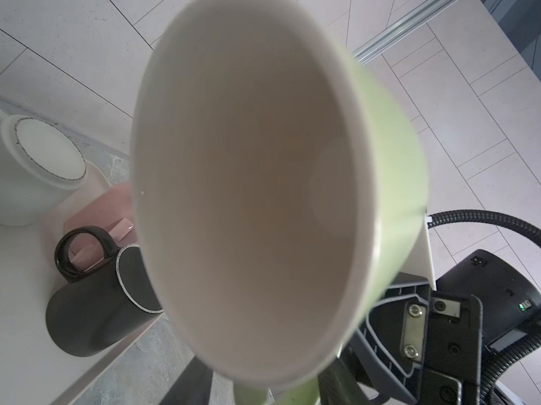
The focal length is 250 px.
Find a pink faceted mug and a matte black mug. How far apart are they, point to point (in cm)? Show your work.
Pink faceted mug: at (110, 211), depth: about 30.6 cm
Matte black mug: at (107, 302), depth: about 23.7 cm
Difference in the image plane: about 9.2 cm
Depth difference = 30.6 - 23.7 = 6.9 cm
Distance = sqrt(difference in the image plane^2 + depth difference^2) = sqrt(9.2^2 + 6.9^2) = 11.5 cm
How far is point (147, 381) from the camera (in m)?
0.321
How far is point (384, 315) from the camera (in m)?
0.160
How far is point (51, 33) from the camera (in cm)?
32.7
